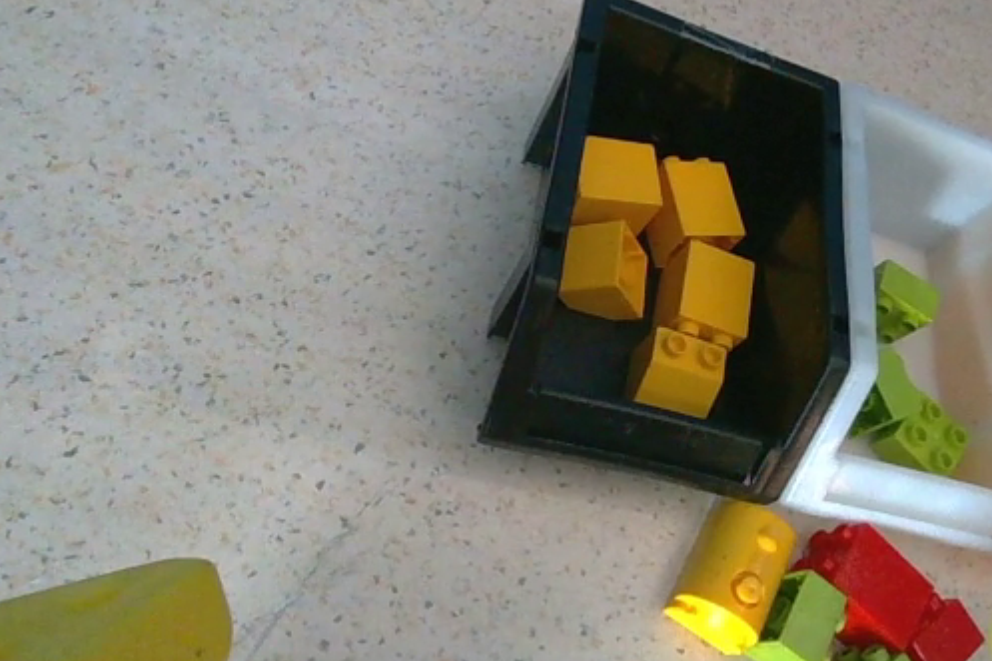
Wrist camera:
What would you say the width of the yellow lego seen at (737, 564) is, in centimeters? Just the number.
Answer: 3.4
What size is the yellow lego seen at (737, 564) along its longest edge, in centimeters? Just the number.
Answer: 5.4
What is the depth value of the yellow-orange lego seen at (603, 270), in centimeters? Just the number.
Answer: 31.8
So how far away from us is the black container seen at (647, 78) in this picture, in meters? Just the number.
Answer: 0.342
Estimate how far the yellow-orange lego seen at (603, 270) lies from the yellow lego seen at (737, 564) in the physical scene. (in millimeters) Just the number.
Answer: 125
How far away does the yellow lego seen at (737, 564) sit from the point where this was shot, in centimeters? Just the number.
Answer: 28.8
